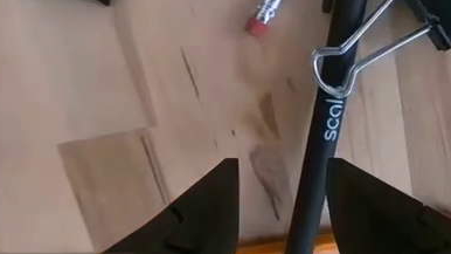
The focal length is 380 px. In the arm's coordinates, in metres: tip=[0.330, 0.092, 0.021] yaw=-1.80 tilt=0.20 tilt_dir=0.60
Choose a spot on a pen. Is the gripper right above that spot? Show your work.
Pen: pixel (331, 118)
Going straight down, the gripper lands at: (293, 141)
Gap right in the picture ≈ 0.012 m
Gap up in the picture ≈ 0.011 m
Picture right, in the arm's axes = (cos(yaw), sin(yaw)) = (cos(-1.80), sin(-1.80)) = (-0.227, -0.974)
Picture up, in the arm's axes = (-sin(yaw), cos(yaw)) = (0.974, -0.227)
Move = gap right × picture right + gap up × picture up = 0.012 × (-0.227, -0.974) + 0.011 × (0.974, -0.227) = (0.008, -0.014) m
Target = tip + move = (0.330, 0.092) + (0.008, -0.014) = (0.338, 0.078) m
Distance to move = √(0.008² + (-0.014)²) = 0.016 m
Lined up (within 0.02 m)? 0.016 < 0.02, so yes
